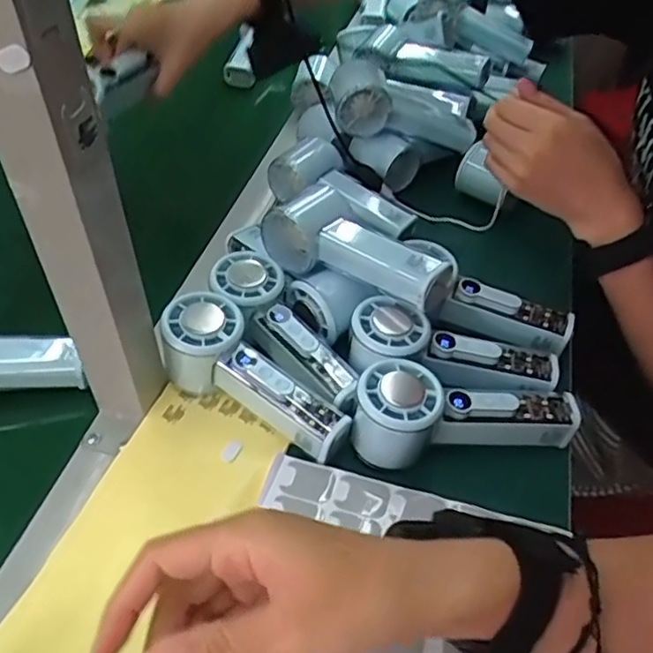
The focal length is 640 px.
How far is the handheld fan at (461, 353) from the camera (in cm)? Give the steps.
Opposite edges: (350, 332), (559, 366)
Actual size ≈ 15.7 cm
Size in pixels = √((559 - 350)² + (366 - 332)²) = 212 px
Depth = focal length × actual size / size in pixels = 640 × 15.7 / 212 = 47.4 cm
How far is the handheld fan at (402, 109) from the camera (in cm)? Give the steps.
Opposite edges: (331, 75), (464, 153)
Actual size ≈ 16.2 cm
Size in pixels = √((464 - 331)² + (153 - 75)²) = 154 px
Depth = focal length × actual size / size in pixels = 640 × 16.2 / 154 = 67.3 cm
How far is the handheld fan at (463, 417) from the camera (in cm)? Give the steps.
Opposite edges: (354, 414), (580, 414)
Actual size ≈ 15.6 cm
Size in pixels = 580 - 354 = 226 px
Depth = focal length × actual size / size in pixels = 640 × 15.6 / 226 = 44.2 cm
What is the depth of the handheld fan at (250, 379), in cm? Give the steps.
Opposite edges: (166, 307), (325, 462)
Actual size ≈ 16.1 cm
Size in pixels = √((325 - 166)² + (462 - 307)²) = 222 px
Depth = focal length × actual size / size in pixels = 640 × 16.1 / 222 = 46.4 cm
